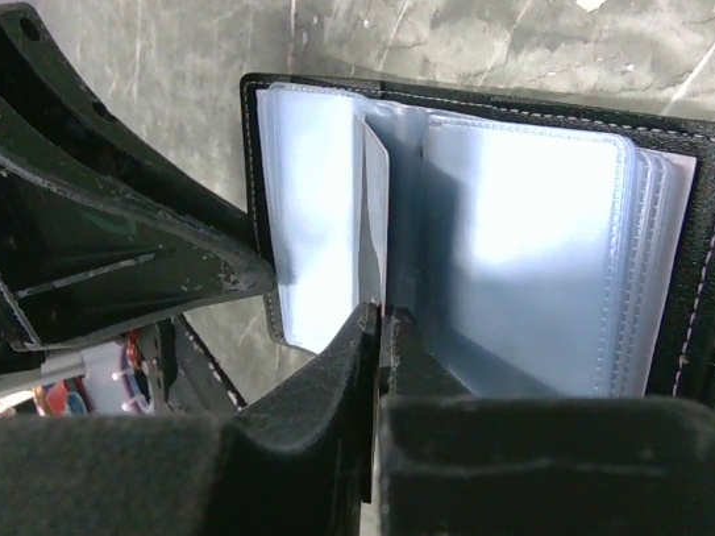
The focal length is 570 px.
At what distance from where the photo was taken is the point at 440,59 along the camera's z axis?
5.72 inches

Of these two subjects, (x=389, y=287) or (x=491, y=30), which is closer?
(x=491, y=30)

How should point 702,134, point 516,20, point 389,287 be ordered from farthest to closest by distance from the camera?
point 389,287 > point 516,20 > point 702,134

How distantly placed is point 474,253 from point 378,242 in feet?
0.110

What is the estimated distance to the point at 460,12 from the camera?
0.136 metres

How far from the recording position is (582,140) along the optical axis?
10.6 centimetres

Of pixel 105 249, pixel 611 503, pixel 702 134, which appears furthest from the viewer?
pixel 105 249

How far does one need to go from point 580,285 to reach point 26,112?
184 millimetres

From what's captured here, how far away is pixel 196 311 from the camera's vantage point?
1.168ft

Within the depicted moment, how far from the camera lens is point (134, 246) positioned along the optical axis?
7.67 inches

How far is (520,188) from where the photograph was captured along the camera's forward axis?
119 mm

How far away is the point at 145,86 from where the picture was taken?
349 mm

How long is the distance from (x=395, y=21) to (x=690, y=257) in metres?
0.102

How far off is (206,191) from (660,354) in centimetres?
16.2

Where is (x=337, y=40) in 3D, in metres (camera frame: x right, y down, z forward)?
(-0.006, -0.073, 0.180)

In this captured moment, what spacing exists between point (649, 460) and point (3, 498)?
3.5 cm

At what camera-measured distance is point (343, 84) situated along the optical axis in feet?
0.577

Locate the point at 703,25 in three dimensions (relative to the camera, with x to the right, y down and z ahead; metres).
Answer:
(0.060, -0.042, 0.092)

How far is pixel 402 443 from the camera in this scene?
0.033 m

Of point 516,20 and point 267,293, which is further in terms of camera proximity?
point 267,293

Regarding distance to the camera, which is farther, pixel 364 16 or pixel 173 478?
pixel 364 16

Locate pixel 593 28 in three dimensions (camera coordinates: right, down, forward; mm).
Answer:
(47, -48, 109)

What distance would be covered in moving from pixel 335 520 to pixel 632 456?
37mm
